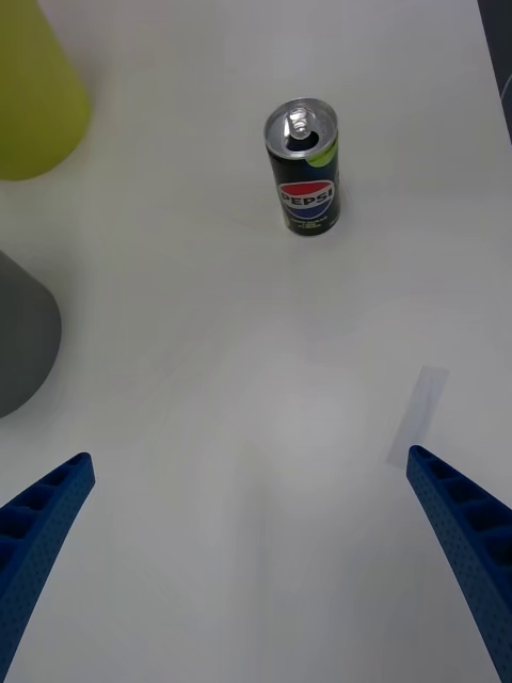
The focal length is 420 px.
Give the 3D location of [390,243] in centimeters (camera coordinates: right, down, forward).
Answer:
(11.7, -8.6, 36.1)

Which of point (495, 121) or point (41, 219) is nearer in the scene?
point (495, 121)

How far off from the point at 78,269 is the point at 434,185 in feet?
1.144

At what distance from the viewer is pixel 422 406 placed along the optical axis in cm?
31.5

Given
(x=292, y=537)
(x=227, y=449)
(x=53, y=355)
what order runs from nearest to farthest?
(x=292, y=537) < (x=227, y=449) < (x=53, y=355)

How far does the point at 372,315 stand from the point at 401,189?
4.86 inches

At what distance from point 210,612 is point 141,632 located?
0.057 m

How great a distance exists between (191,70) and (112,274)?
0.856 ft

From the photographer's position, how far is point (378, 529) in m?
0.297

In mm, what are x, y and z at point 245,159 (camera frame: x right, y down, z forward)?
(-9, -186, 421)

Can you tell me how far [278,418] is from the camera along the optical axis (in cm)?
33.5

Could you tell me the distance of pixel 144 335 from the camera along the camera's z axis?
1.261ft

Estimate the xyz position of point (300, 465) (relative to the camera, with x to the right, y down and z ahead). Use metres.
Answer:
(0.035, 0.093, 0.321)

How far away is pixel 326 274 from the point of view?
0.364 metres

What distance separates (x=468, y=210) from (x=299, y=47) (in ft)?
0.872

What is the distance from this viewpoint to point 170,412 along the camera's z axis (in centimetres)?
35.7

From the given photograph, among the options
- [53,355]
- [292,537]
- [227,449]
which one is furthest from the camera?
[53,355]

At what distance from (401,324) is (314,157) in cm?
14.6

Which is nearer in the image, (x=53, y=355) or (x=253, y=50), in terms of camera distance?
(x=53, y=355)

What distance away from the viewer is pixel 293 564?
30.2 cm

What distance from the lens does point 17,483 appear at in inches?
14.53

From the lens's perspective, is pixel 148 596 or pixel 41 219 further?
pixel 41 219

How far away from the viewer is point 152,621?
1.023ft
